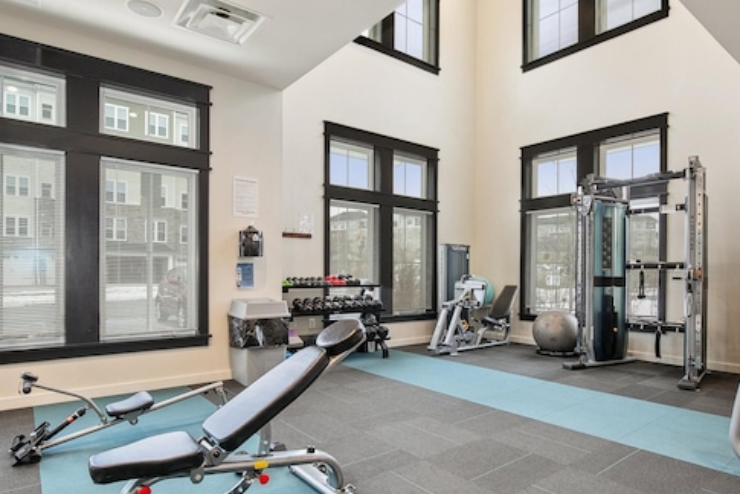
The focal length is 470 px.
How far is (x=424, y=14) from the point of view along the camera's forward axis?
792cm

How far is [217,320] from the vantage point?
4808 millimetres

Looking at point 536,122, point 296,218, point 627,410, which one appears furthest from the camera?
point 536,122

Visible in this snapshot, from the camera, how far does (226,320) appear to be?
4863 millimetres

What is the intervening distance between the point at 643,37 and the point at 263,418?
22.2ft

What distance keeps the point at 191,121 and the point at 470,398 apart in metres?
3.77

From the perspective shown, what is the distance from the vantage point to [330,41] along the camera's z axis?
13.6ft

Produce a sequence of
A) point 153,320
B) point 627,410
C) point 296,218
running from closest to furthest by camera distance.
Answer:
1. point 627,410
2. point 153,320
3. point 296,218

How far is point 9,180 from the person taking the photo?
12.9 feet

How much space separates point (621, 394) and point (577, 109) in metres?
4.26

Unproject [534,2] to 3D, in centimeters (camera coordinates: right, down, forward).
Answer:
(265, -391, 775)

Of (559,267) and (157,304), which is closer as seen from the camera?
(157,304)

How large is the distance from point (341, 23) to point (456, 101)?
459cm

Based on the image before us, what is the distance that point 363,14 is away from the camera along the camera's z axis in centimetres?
370

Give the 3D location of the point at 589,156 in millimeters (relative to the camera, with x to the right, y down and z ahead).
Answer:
(3074, -1257, 6584)

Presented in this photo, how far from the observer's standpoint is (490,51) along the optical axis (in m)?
8.21

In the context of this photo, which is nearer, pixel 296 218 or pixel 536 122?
pixel 296 218

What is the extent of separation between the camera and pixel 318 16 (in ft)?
12.2

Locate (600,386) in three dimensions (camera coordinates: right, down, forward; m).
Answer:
(2.27, 1.38, 4.51)

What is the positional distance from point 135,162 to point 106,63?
33.7 inches

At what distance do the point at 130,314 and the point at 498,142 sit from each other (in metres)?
6.00

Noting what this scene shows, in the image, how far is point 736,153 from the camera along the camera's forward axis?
5.20 metres

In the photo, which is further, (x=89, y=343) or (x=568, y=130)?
(x=568, y=130)
